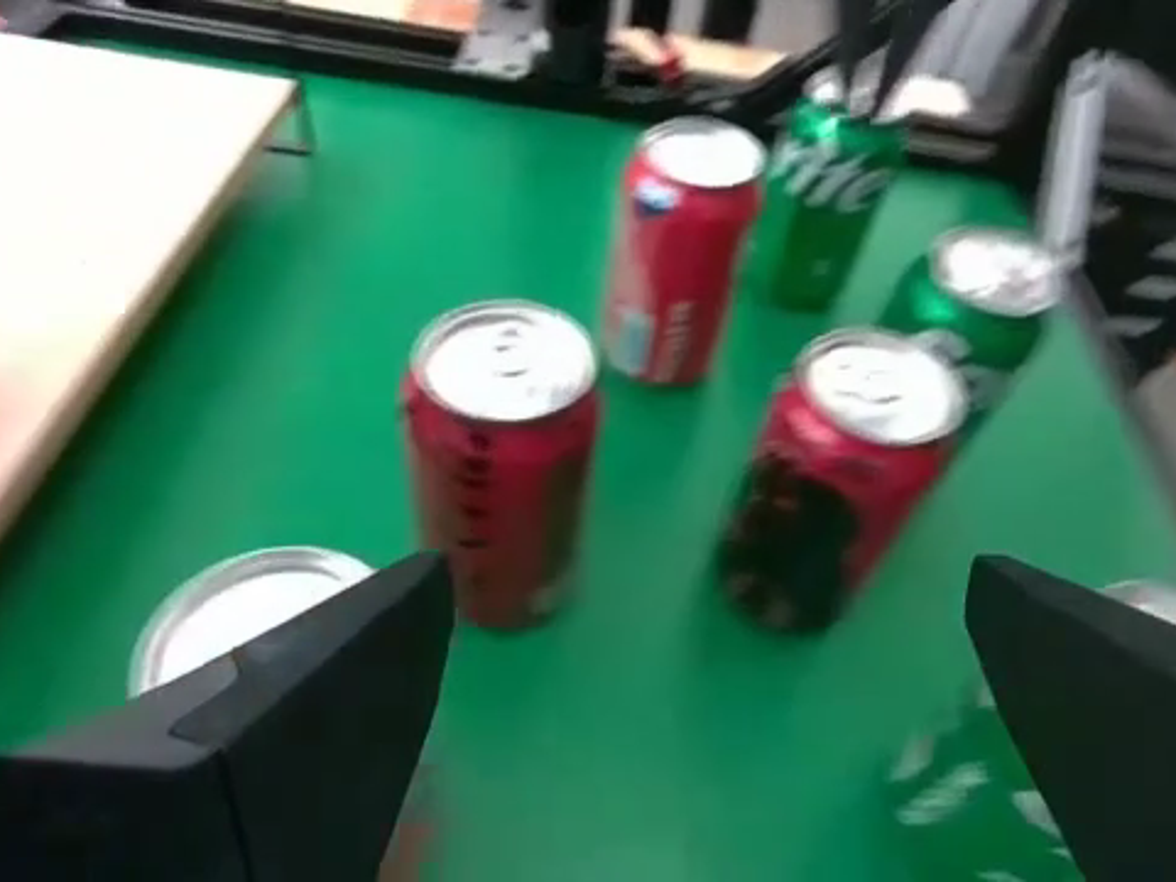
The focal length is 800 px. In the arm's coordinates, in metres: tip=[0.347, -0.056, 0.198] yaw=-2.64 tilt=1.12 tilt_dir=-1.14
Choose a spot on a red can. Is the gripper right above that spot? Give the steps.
Red can: pixel (503, 486)
Where the gripper would land: below the image
Error right in the image ≈ -0.039 m
Error up in the image ≈ 0.100 m
Image right, in the arm's axes = (cos(yaw), sin(yaw)) = (cos(-2.64), sin(-2.64)) = (-0.877, -0.481)
Image up, in the arm's axes = (-sin(yaw), cos(yaw)) = (0.481, -0.877)
Move = error right × image right + error up × image up = -0.039 × (-0.877, -0.481) + 0.100 × (0.481, -0.877) = (0.082, -0.069) m
Target = tip + move = (0.347, -0.056) + (0.082, -0.069) = (0.429, -0.125) m
Distance to move = √(0.082² + (-0.069)²) = 0.107 m
Lined up (within 0.02 m)? 0.107 ≥ 0.02, so no
